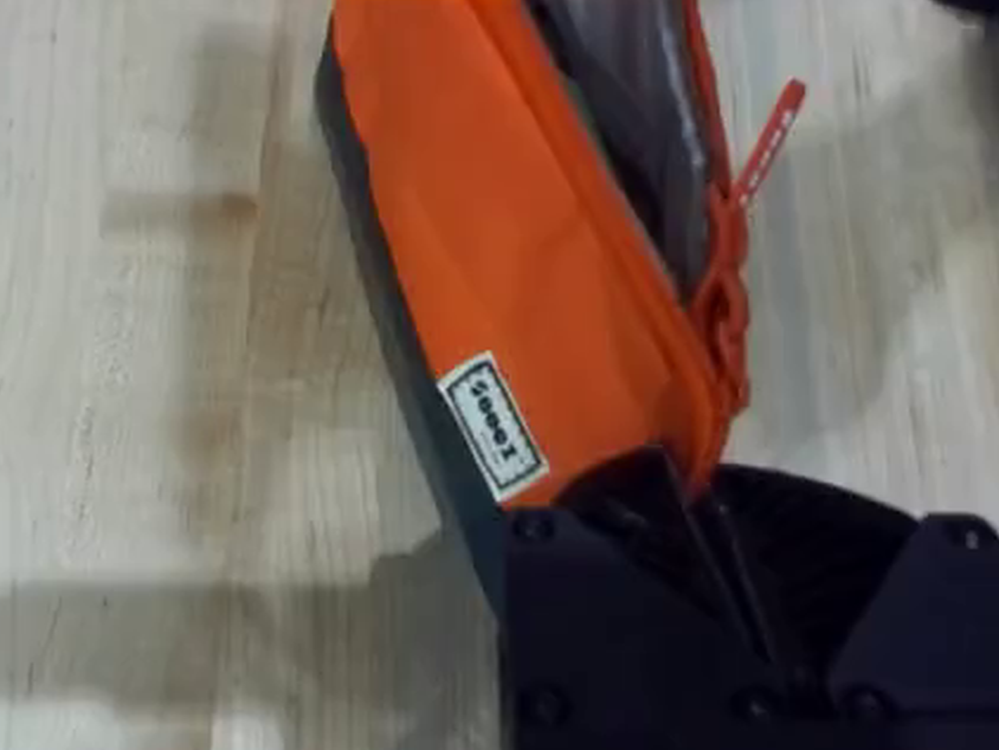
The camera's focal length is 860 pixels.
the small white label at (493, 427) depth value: 21.3 centimetres
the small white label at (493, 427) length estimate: 3.5 centimetres
